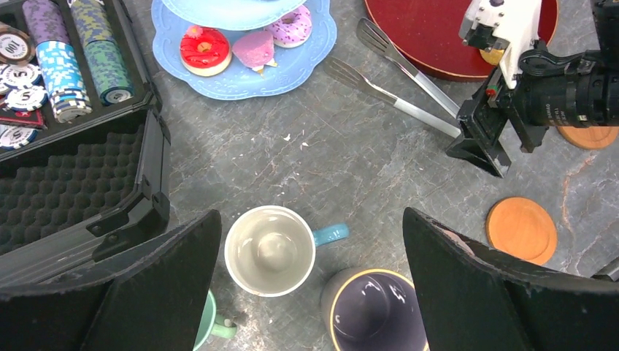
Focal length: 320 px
The left/right displacement of the red tray at 420,23 relative to the tool tip is 16.6 centimetres right.
The purple mug at 368,300 lies to the gripper's right.
